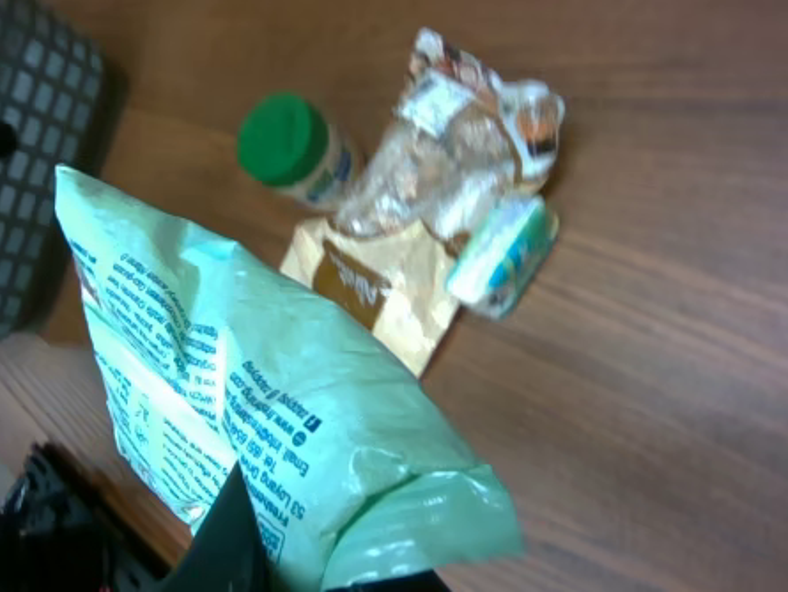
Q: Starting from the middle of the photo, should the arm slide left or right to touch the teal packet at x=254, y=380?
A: left
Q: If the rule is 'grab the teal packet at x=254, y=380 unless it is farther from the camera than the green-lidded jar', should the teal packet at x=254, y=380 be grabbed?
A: yes
